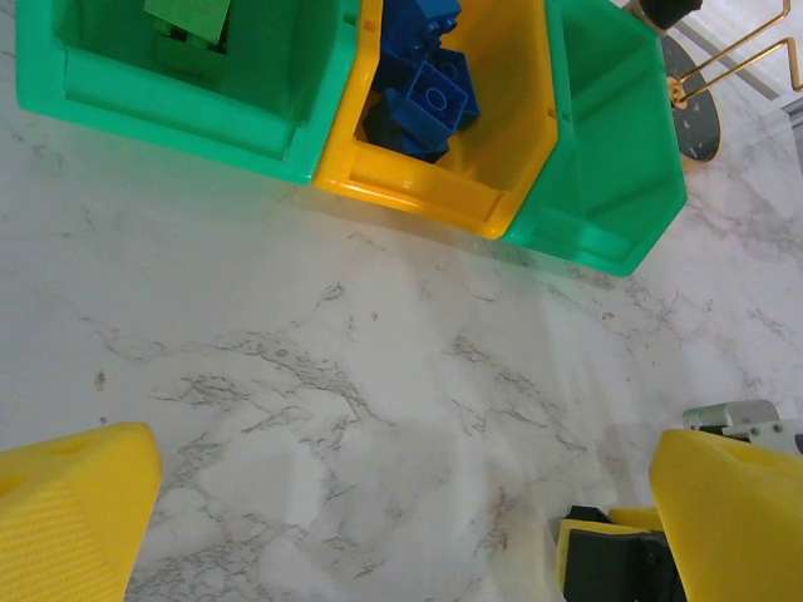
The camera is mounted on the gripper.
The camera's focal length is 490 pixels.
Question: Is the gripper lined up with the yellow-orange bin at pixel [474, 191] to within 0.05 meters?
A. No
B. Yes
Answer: B

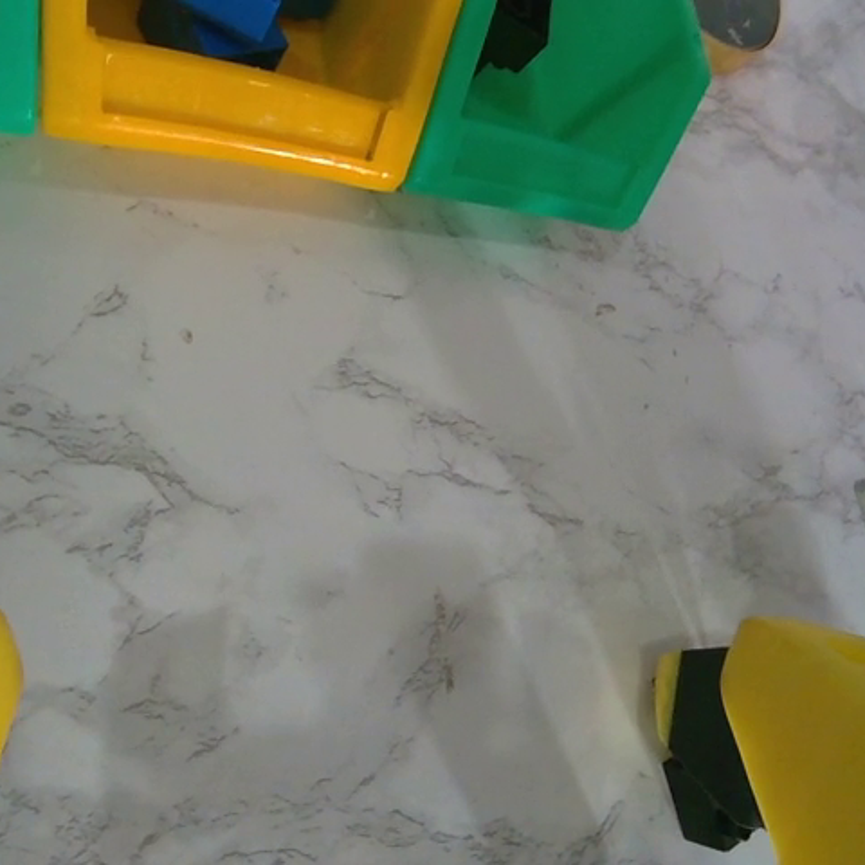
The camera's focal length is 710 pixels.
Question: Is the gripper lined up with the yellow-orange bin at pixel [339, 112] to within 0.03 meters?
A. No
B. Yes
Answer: A

